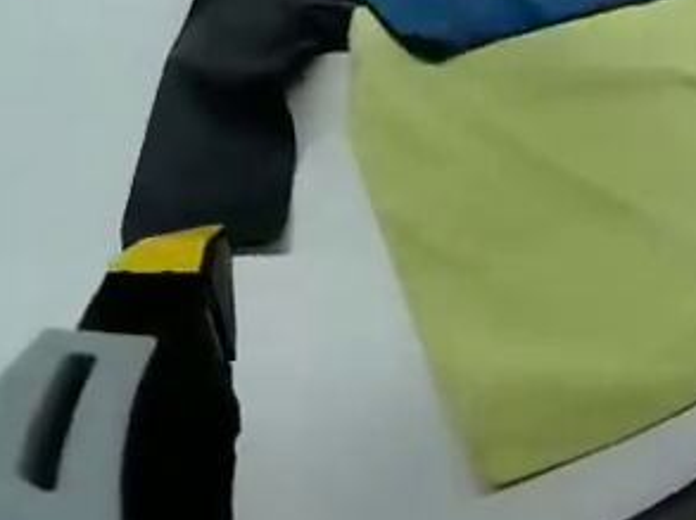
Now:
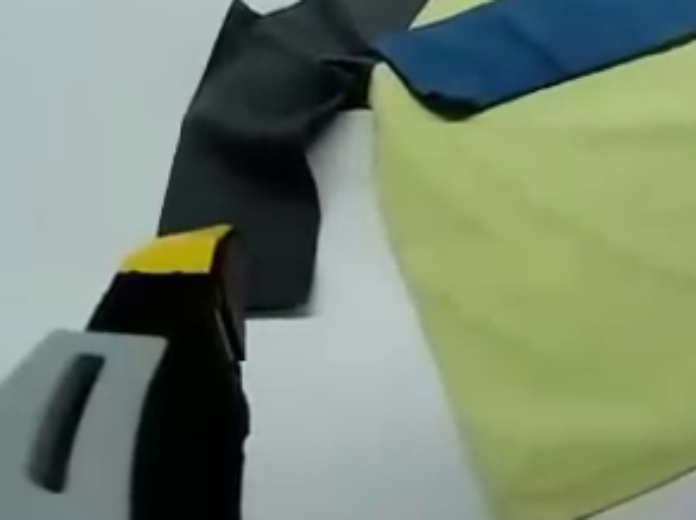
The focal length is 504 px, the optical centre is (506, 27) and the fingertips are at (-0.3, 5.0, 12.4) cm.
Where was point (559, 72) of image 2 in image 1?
[539, 18]
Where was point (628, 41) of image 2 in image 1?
out of view
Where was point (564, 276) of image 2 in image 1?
[540, 219]
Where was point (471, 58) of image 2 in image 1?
[452, 3]
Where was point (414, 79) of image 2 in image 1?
[394, 22]
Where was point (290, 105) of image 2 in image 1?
[271, 47]
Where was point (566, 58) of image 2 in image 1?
[546, 5]
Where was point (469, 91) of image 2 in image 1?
[449, 34]
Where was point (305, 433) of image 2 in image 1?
[278, 373]
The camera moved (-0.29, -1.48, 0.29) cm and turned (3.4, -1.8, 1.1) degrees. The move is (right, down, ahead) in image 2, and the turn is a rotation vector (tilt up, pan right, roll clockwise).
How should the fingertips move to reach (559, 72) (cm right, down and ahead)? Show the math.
Same point in image 1: (539, 18)
Lens distortion: small
With the camera's turn undone = (539, 18) rotated by (-3.4, 1.8, -1.1) degrees = (555, 47)
Parallax in y = 47 - 72 = -25 px
Pixels from centre = 47 - 27 = 20 px
Depth = (focal length * move down - pixels from centre * move ahead) / parallax = (504 * (-1.48) - 20 * 0.29) / (-25) = (-745.92 - 5.8) / (-25) = -751.72 / (-25) = 30.1 cm
Right of the camera = (x - centre x) * depth / focal length = (559 - 506) * 30.1 / 504 = 3.2 cm
Down from the camera = (y - centre y) * depth / focal length = (72 - 27) * 30.1 / 504 = 2.7 cm
From the fingertips = (right, down, depth) - fingertips = (3.2, 2.7, 30.1) - (-0.3, 5.0, 12.4) = (3.5, -2.3, 17.7) cm
Is that point where the fingertips would close? no
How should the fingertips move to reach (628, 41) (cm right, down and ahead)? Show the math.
Same point in image 1: out of view, so can't triangulate
Depth by eye ≈ 34.5 cm
Right of the camera ≈ 8.5 cm
Down from the camera ≈ 1.0 cm
From the fingertips = (right, down, depth) - fingertips = (8.5, 1.0, 34.5) - (-0.3, 5.0, 12.4) = (8.8, -4.0, 22.1) cm
Is that point where the fingertips would close? no
